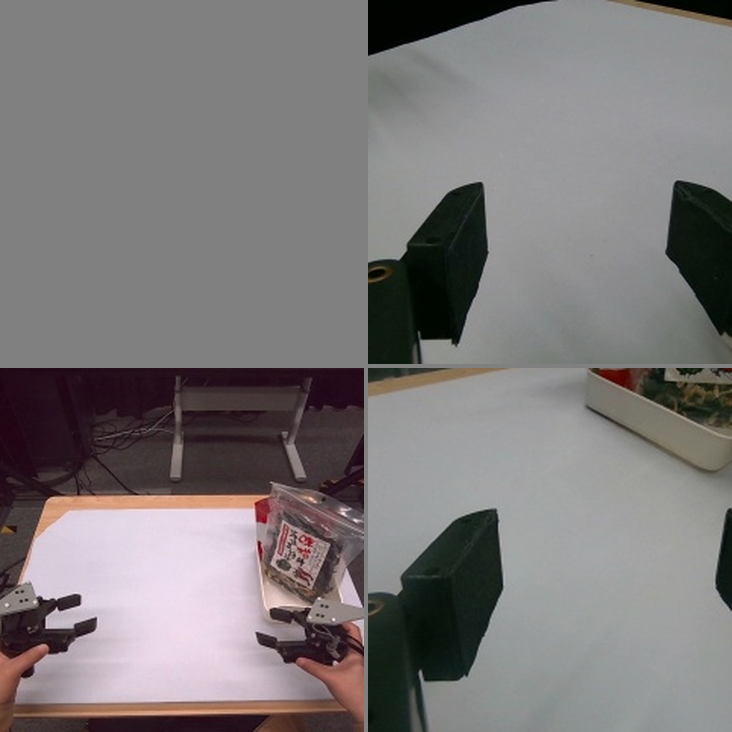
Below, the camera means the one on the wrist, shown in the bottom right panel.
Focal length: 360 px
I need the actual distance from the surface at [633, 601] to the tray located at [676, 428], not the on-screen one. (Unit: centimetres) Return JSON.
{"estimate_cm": 24.5}
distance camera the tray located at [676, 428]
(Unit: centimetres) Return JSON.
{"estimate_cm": 40.5}
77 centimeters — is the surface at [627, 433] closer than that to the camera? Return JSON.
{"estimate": true}
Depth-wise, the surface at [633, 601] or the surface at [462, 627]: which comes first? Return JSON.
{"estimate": "surface at [462, 627]"}
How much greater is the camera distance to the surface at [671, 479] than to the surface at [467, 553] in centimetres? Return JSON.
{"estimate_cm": 31.0}
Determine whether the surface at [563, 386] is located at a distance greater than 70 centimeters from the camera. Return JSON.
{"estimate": false}
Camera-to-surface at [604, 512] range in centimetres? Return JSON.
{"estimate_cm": 33.7}
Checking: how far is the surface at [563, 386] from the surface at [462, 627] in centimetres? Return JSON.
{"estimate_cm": 53.3}
